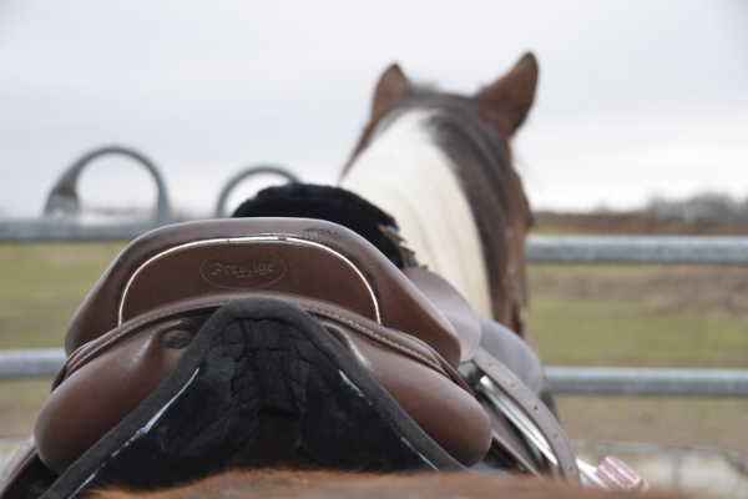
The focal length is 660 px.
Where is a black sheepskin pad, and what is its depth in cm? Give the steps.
Position in the image: (324, 210)
Edge pixels: (244, 201), (395, 227)
Span in pixels = sqrt((395 - 244)**2 + (227 - 201)**2) = 153 px
Physical span ~ 21.4 cm
Depth = focal length * physical span / span in pixels = 660 * 21.4 / 153 = 92.3 cm
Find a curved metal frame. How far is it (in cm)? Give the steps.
Position in the image: (72, 174)
Edge pixels: (52, 187), (165, 184)
Span in pixels = sqrt((165 - 52)**2 + (187 - 184)**2) = 113 px
Physical span ~ 28.4 cm
Depth = focal length * physical span / span in pixels = 660 * 28.4 / 113 = 165.9 cm
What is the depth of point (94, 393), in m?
0.637
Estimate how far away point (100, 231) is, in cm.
167.0
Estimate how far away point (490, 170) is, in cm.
145.1
